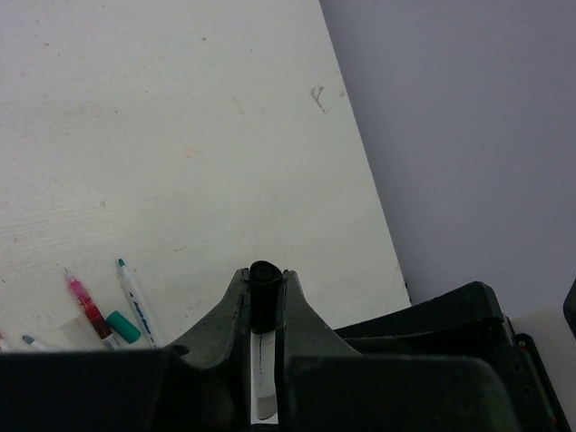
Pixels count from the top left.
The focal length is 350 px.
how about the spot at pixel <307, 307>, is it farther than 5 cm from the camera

yep

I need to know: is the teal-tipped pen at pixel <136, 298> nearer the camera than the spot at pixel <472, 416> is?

nope

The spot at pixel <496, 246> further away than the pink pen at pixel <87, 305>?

yep

